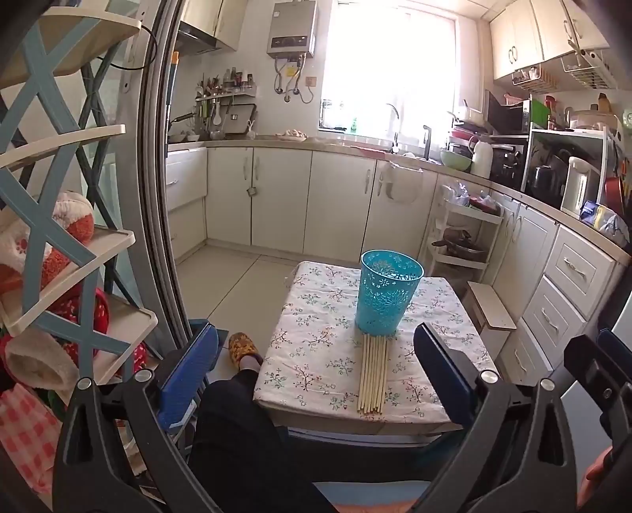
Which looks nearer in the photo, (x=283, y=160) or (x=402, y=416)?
(x=402, y=416)

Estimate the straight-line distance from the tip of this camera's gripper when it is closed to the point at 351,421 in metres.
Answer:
0.300

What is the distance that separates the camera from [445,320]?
56.2 centimetres

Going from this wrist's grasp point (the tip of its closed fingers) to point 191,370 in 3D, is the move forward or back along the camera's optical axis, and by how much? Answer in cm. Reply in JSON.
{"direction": "back", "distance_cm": 5.1}

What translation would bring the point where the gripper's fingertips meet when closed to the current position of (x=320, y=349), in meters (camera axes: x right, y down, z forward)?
(0.012, 0.150, 0.327)

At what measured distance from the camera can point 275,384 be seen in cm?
36.5

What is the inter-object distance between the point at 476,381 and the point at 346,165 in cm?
137.9

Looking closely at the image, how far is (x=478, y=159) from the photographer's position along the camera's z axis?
3.873 feet

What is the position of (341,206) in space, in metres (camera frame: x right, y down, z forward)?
(0.161, -0.300, 1.422)

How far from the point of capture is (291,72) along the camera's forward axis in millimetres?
1521

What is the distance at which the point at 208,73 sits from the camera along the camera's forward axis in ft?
5.041

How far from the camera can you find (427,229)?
4.472 ft

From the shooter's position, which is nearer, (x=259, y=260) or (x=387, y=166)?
(x=387, y=166)

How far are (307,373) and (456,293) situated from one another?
1.207 metres

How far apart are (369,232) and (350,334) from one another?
1029 mm

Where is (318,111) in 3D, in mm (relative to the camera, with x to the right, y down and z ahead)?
(35, -1137, 1671)

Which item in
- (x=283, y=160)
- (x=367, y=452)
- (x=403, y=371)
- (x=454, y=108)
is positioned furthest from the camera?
(x=454, y=108)

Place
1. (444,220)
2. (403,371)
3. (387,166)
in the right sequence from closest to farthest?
1. (403,371)
2. (444,220)
3. (387,166)

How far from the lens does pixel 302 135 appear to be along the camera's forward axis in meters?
1.500

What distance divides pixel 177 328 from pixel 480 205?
1.362 metres

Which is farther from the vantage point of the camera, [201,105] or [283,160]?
[201,105]

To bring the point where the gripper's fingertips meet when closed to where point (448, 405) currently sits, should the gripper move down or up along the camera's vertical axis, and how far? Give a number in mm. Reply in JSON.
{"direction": "down", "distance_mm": 21}

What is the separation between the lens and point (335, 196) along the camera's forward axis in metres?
1.403

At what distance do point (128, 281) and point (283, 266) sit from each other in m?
1.151

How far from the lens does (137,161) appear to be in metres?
0.336

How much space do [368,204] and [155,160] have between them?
1200mm

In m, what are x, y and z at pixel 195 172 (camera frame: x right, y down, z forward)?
(-0.743, -0.529, 1.331)
